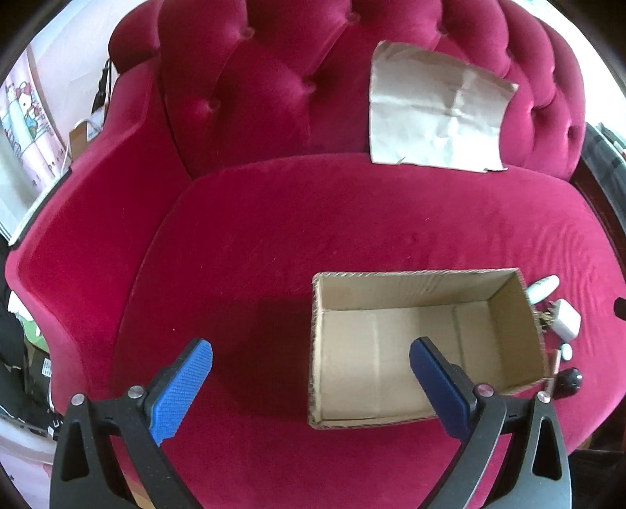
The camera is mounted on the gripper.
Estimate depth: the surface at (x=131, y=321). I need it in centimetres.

25.8

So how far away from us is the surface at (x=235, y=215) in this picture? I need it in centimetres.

34.9

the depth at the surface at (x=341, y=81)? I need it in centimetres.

31.3

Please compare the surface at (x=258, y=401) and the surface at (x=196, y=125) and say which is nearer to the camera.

surface at (x=258, y=401)

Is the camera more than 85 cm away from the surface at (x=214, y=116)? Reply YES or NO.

NO

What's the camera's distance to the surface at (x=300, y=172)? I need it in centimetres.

39.2

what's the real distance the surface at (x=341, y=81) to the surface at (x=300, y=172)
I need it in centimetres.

18.4

